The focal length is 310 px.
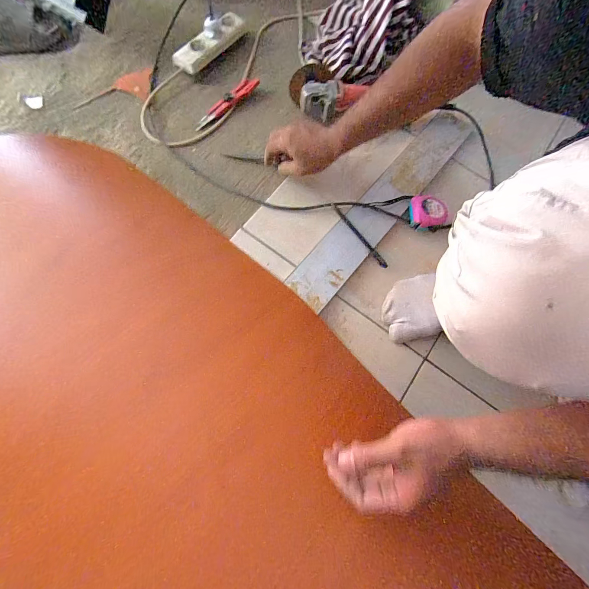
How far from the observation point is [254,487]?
1.475ft

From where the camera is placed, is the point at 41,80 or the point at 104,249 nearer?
the point at 104,249

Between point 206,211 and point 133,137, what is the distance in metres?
0.227

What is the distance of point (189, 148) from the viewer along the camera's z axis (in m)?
0.637

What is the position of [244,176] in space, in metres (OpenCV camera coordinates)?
(-0.101, -0.237, 0.631)

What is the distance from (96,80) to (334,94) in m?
0.526

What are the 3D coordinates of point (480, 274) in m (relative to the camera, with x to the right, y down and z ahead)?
(0.119, -0.013, 0.201)

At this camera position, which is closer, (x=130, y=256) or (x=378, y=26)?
(x=130, y=256)

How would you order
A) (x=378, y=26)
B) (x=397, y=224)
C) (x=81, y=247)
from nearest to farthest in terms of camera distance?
(x=81, y=247) < (x=397, y=224) < (x=378, y=26)

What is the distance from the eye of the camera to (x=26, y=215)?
452 millimetres

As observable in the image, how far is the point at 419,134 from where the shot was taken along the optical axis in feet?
2.118

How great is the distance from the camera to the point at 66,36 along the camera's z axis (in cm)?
69.7

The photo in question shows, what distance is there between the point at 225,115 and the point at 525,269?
2.180ft

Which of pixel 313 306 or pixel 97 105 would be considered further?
pixel 97 105

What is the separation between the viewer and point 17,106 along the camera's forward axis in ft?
2.111

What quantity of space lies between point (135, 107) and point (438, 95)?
589 mm

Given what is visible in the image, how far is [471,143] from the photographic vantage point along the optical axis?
25.78 inches

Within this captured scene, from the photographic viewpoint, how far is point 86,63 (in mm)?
702

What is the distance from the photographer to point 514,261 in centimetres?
18.1

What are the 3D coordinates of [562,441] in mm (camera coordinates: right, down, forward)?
(237, 130, 277)

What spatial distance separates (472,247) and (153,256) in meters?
0.479

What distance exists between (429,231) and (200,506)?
0.577m

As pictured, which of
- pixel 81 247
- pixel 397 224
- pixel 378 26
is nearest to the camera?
pixel 81 247
